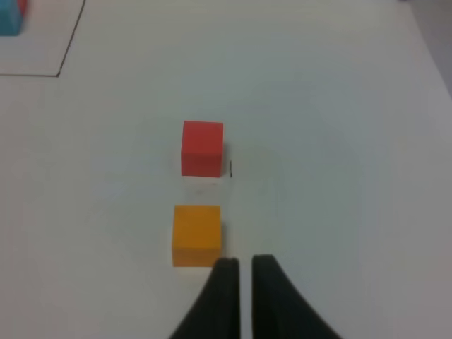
am I lined up on the red cube at column 201, row 153 to within 0.03 m
Reply YES or NO.
Answer:
NO.
What's the fingertip-to-target distance if the target is the orange cube at column 196, row 227? Reply in plain English.
Answer:
Straight-line range from the fingertips to the orange cube at column 196, row 227: 0.241 m.
